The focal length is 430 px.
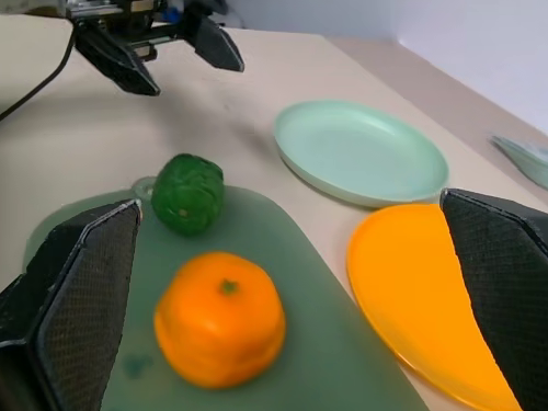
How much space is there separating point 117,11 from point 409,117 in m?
0.443

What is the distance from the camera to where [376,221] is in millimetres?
384

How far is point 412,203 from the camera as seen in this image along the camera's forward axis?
42.1cm

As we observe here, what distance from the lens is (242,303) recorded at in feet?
0.746

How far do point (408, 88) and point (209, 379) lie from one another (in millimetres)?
612

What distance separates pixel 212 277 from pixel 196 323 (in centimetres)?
2.7

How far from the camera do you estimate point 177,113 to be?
1.554ft

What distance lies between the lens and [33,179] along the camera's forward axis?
341 mm

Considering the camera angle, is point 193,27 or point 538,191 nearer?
point 193,27

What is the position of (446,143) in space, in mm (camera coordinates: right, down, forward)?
(223, -81, 568)

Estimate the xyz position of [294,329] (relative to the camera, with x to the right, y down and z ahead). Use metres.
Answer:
(0.013, 0.081, 0.288)

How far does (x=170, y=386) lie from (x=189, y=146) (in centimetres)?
24.9

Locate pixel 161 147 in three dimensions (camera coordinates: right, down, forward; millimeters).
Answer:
(-110, -57, 416)

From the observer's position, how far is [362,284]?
0.326 metres

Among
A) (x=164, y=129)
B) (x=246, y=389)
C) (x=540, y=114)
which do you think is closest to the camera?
(x=246, y=389)

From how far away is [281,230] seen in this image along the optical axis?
14.19 inches

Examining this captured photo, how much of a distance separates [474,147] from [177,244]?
0.434 meters

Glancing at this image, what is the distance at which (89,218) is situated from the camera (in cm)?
7.6

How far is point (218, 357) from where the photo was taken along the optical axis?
21.7cm

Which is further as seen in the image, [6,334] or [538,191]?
[538,191]

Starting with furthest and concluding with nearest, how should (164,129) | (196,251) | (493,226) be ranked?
1. (164,129)
2. (196,251)
3. (493,226)

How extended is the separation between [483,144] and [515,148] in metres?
0.038

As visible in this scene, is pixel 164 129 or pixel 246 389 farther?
pixel 164 129
